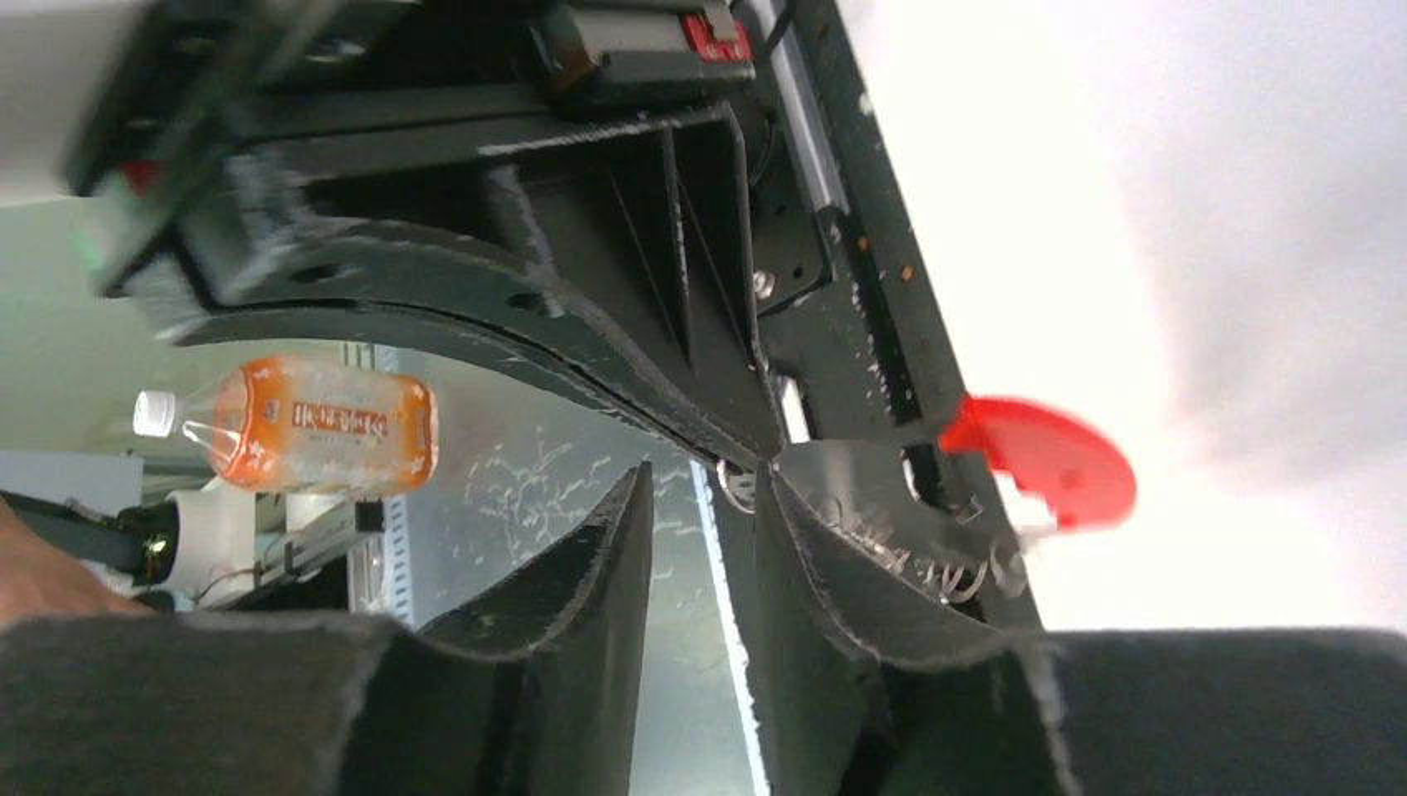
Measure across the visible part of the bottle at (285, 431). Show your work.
Physical span: about 9.9 cm
Opposite edges: (281, 491), (291, 357)
Apparent span = sqrt((291 - 281)^2 + (491 - 357)^2) = 134 px
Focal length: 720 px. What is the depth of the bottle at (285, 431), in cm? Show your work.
Distance from the camera = focal length * physical span / apparent span = 720 * 9.9 / 134 = 53.2 cm
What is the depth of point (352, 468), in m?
0.544
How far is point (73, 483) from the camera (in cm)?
164.0
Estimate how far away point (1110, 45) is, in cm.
30.0
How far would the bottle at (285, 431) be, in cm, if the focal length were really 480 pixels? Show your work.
Distance from the camera = focal length * physical span / apparent span = 480 * 9.9 / 134 = 35.5 cm
